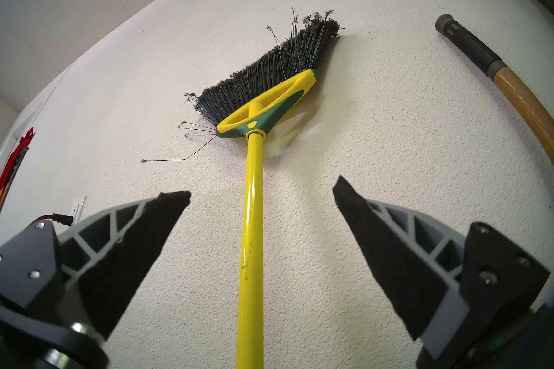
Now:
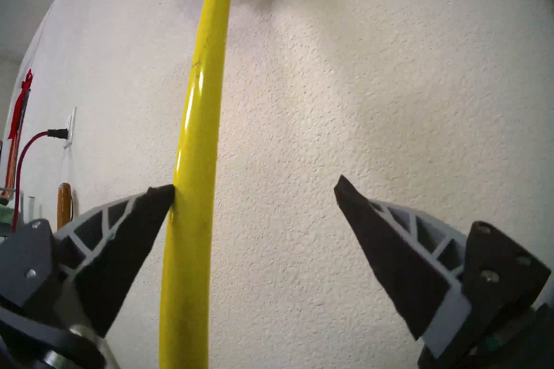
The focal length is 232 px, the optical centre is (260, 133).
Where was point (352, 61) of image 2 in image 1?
hidden
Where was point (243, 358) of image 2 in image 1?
out of view
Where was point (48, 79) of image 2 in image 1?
[54, 149]
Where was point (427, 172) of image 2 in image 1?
hidden
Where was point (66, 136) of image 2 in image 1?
[70, 224]
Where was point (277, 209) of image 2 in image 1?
[309, 352]
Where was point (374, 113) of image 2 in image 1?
hidden
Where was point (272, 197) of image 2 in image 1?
[304, 342]
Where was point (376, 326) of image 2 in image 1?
out of view
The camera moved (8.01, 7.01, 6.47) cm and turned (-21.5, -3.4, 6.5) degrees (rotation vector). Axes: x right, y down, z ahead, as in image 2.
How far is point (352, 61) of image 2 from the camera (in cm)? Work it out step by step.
Same point in image 1: hidden, so can't triangulate
Depth by eye: about 23.4 cm
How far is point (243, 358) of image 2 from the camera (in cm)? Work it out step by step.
Same point in image 1: out of view, so can't triangulate
Depth by eye: about 22.1 cm
